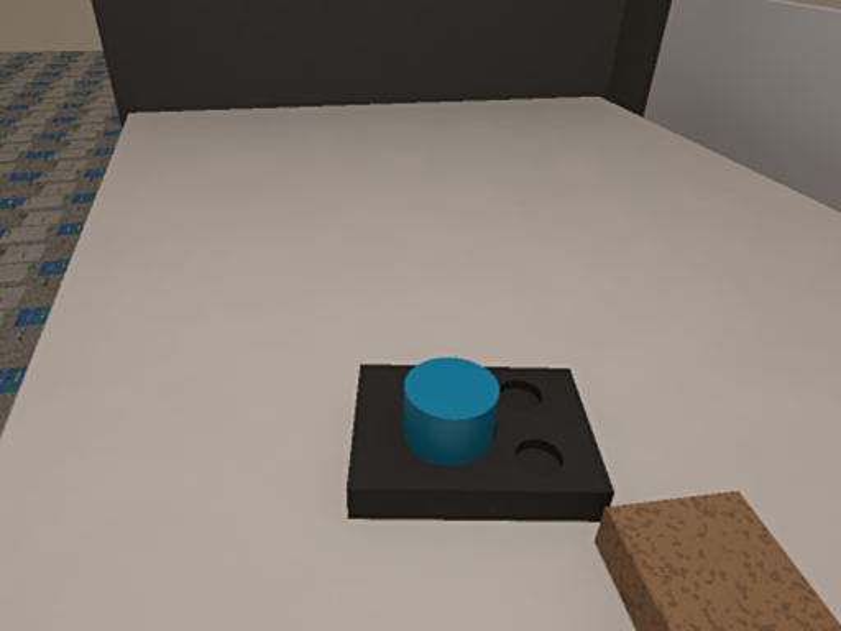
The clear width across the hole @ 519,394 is 2.1 centimetres.
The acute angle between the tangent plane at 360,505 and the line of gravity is 0 degrees.
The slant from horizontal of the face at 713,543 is 0 degrees.
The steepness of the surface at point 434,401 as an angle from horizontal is 0 degrees.
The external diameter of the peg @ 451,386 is 3.8 centimetres.
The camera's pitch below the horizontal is 34 degrees.
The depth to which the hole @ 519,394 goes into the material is 0.5 centimetres.
